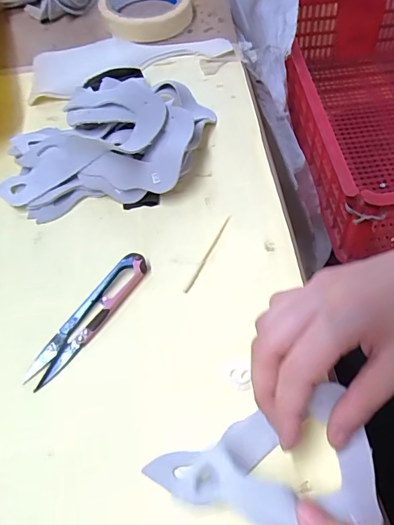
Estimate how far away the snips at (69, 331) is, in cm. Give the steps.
Opposite edges: (140, 254), (23, 383)
Actual span ≈ 11.2 cm
Span in pixels = √((140 − 23)² + (383 − 254)²) = 174 px
Focal length ≈ 440 px
Depth = focal length × actual span / span in pixels = 440 × 11.2 / 174 = 28.3 cm
